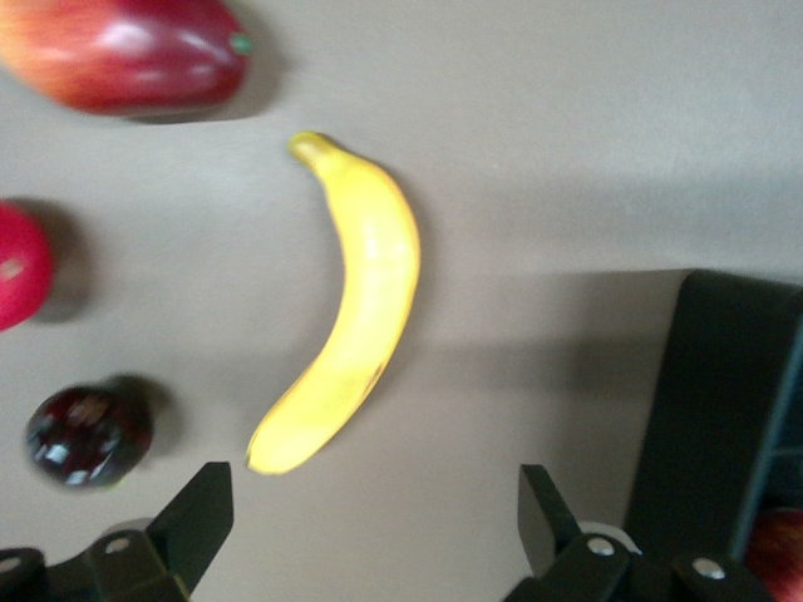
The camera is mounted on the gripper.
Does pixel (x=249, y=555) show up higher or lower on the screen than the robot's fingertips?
lower
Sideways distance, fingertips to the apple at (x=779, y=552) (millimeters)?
right 201 millimeters
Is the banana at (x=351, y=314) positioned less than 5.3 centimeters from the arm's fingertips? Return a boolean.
false
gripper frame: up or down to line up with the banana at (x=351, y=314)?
up
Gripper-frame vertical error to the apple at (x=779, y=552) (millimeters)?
down 71 millimeters
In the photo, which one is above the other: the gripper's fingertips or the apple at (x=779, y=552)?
the gripper's fingertips
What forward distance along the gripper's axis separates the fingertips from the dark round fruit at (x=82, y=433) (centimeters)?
approximately 9.2 centimeters
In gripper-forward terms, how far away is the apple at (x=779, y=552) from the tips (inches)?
approximately 3.0 inches
